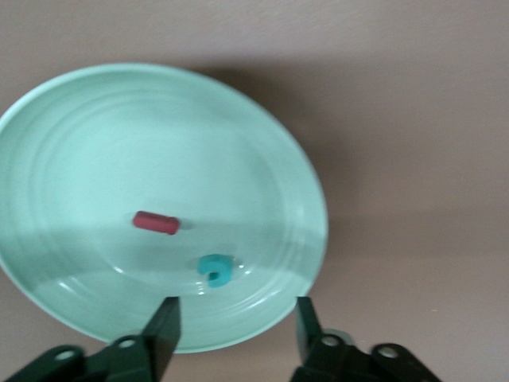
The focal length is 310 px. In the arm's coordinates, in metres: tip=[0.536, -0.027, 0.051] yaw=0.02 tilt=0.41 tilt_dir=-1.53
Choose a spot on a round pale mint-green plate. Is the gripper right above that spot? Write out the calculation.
Round pale mint-green plate: at (108, 142)
Where the gripper would land: (240, 250)
Error right in the image ≈ -0.071 m
Error up in the image ≈ 0.077 m
Image right, in the arm's axes = (cos(yaw), sin(yaw)) = (cos(0.02), sin(0.02)) = (1.000, 0.020)
Image up, in the arm's axes = (-sin(yaw), cos(yaw)) = (-0.020, 1.000)
Move = error right × image right + error up × image up = -0.071 × (1.000, 0.020) + 0.077 × (-0.020, 1.000) = (-0.073, 0.076) m
New position = tip + move = (0.536, -0.027) + (-0.073, 0.076) = (0.463, 0.049) m
Distance to move = √((-0.073)² + 0.076²) = 0.105 m
Lined up (within 0.02 m)? 0.105 ≥ 0.02, so no
